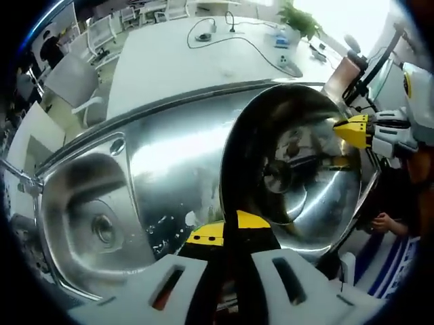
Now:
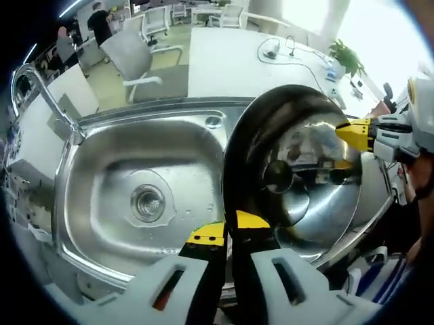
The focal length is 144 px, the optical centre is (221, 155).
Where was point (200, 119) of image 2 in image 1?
[107, 146]
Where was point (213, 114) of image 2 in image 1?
[118, 136]
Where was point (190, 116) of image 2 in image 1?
[99, 145]
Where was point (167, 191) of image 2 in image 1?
[113, 217]
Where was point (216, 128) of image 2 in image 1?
[119, 154]
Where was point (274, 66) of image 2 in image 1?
[207, 48]
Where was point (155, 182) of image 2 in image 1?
[103, 210]
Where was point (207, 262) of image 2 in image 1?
on the gripper
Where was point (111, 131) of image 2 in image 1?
[56, 176]
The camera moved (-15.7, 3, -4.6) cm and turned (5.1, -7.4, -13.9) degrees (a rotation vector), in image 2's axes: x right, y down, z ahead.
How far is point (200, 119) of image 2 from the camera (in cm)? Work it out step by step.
Same point in image 1: (107, 146)
Lens distortion: too large to triangulate
Estimated depth ≈ 31.1 cm
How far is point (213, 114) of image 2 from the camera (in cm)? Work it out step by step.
Same point in image 1: (118, 136)
Lens distortion: too large to triangulate
Estimated depth ≈ 31.9 cm
